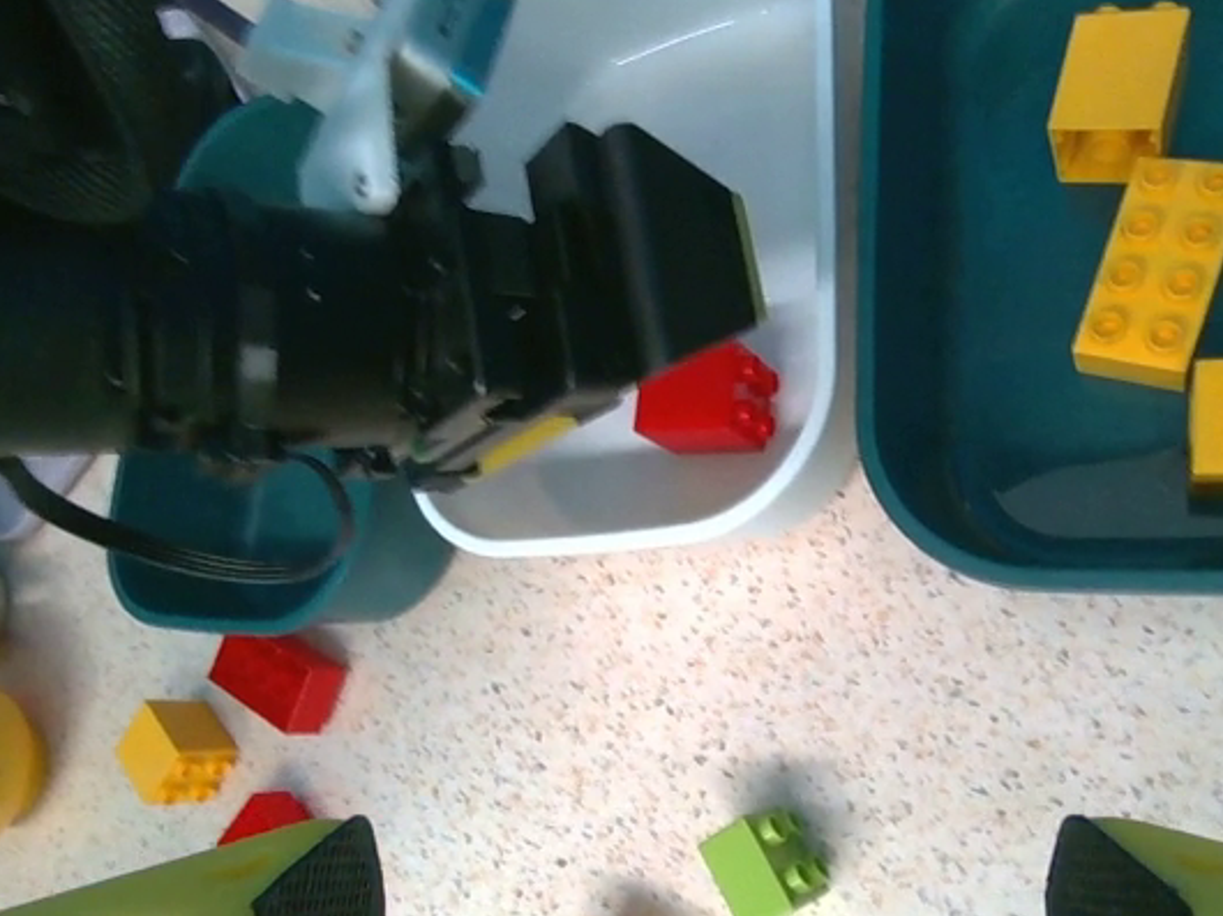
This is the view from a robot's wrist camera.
With columns numbered from the left edge, is the column shift that would bring the yellow brick seen at [1171, 236] to the centre positive or negative?
A) positive
B) negative
B
If the camera image were flipped horizontally, on which side of the green brick seen at [767, 871] would the yellow brick seen at [1171, 236] appear, right or left?
A) right
B) left
B
